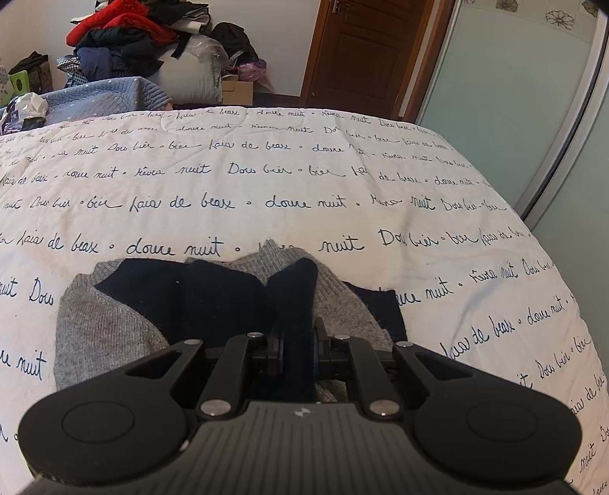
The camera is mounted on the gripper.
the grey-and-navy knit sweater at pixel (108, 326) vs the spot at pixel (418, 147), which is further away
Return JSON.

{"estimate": "spot at pixel (418, 147)"}

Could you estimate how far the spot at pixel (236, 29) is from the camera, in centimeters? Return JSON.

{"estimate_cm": 156.0}

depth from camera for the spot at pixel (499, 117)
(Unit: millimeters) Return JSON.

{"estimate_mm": 763}

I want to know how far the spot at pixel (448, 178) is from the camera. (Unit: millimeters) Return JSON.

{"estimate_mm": 425}

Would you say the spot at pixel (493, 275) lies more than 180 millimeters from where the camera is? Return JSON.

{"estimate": true}

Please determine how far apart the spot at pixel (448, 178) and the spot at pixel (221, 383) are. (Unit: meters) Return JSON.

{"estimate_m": 0.467}

